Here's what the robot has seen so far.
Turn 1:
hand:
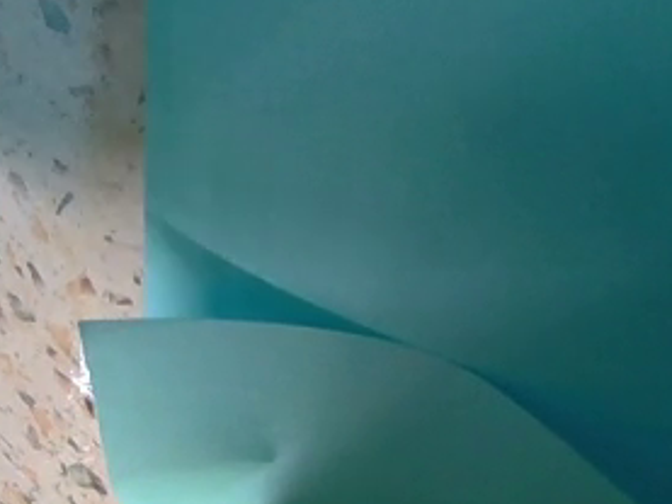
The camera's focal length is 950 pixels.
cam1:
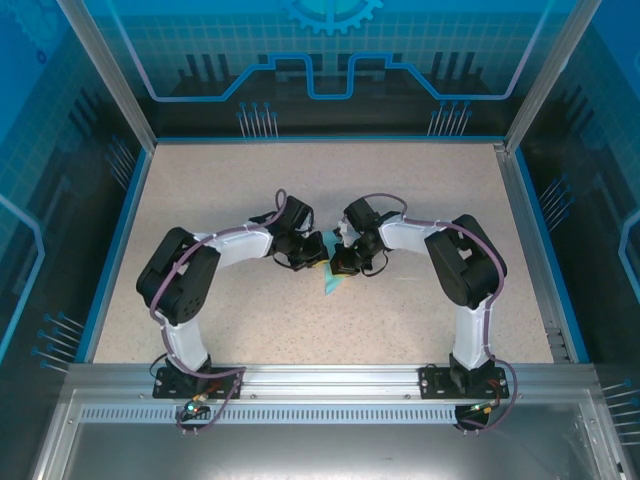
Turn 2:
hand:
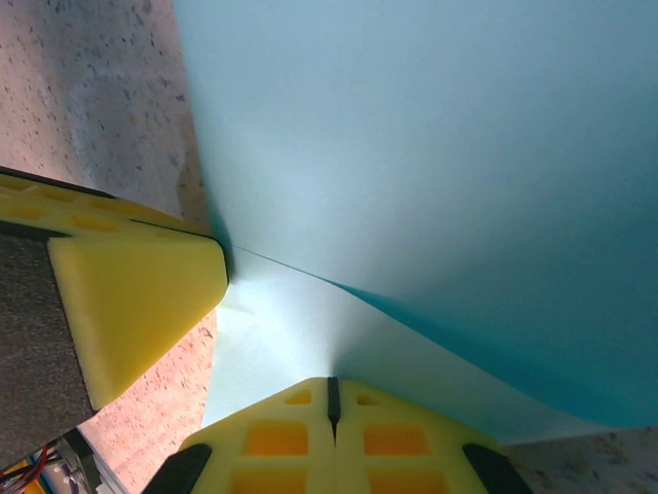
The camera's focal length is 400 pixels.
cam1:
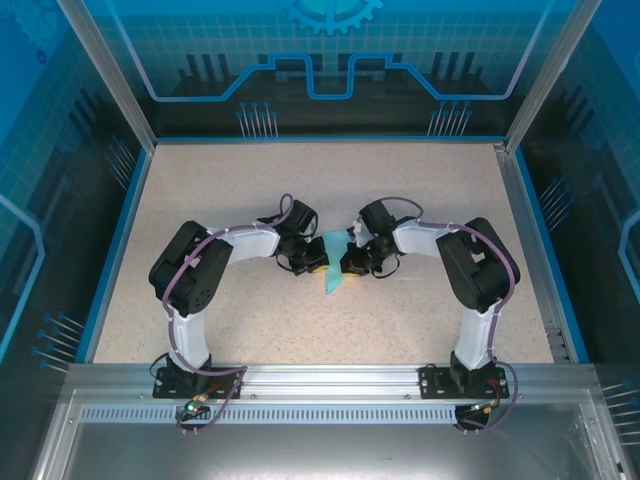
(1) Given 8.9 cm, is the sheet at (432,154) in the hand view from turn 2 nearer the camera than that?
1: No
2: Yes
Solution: 2: Yes
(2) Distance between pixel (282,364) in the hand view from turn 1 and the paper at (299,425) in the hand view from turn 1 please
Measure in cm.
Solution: 0.6 cm.
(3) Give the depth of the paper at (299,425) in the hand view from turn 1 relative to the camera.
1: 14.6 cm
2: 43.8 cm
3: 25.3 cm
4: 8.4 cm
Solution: 4: 8.4 cm
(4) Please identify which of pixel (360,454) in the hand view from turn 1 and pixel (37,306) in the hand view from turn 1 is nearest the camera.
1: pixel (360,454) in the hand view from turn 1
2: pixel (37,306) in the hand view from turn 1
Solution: 1: pixel (360,454) in the hand view from turn 1
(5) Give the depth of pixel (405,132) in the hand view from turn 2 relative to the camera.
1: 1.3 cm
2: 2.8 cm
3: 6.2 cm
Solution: 3: 6.2 cm
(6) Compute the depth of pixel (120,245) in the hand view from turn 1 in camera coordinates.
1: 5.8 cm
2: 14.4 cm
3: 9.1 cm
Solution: 3: 9.1 cm
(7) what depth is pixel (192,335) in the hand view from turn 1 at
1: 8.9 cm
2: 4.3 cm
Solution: 1: 8.9 cm
